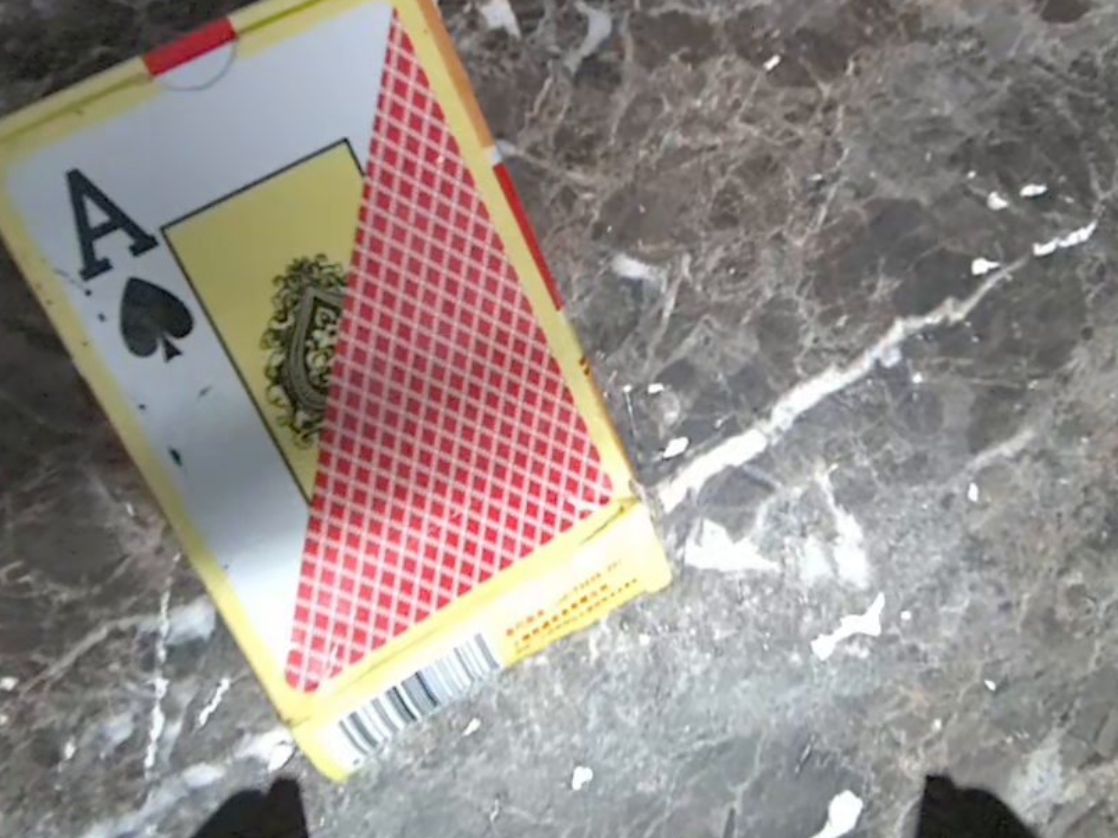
length estimate for the playing-card box: 102 millimetres
the playing-card box depth: 136 millimetres
the playing-card box measured width: 65 millimetres
